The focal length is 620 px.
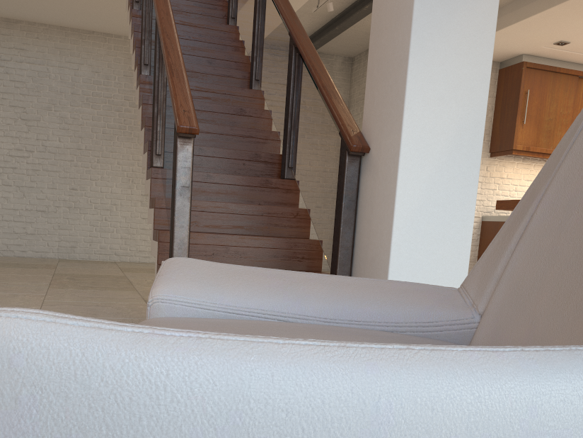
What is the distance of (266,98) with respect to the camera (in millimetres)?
4991

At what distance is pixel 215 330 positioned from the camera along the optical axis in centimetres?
99

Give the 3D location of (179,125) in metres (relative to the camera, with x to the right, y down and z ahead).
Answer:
(-0.53, -0.43, 2.98)

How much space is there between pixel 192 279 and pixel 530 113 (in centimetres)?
748

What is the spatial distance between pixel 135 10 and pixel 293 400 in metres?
5.96

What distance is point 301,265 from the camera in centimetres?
376

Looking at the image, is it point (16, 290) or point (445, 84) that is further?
point (16, 290)

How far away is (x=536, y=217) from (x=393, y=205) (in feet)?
6.33

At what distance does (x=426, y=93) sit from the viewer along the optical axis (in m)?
3.05

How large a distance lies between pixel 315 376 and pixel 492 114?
8336mm

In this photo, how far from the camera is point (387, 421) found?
1.42ft

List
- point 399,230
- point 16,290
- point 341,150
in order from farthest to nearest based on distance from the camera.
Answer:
point 16,290, point 341,150, point 399,230

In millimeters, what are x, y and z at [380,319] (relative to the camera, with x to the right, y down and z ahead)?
(172, 195, 1188)

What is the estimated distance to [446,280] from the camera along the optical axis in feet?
10.2

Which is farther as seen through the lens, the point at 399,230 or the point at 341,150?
the point at 341,150

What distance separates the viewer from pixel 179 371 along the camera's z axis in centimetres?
41

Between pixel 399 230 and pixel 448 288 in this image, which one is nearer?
pixel 448 288

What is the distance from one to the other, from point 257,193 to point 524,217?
3.12 meters

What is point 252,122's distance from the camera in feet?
16.2

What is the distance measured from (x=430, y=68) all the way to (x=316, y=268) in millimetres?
1325

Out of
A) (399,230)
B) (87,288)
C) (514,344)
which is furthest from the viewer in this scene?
(87,288)

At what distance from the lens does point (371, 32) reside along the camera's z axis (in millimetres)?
3417

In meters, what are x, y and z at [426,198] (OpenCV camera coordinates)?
(0.65, -0.09, 3.06)
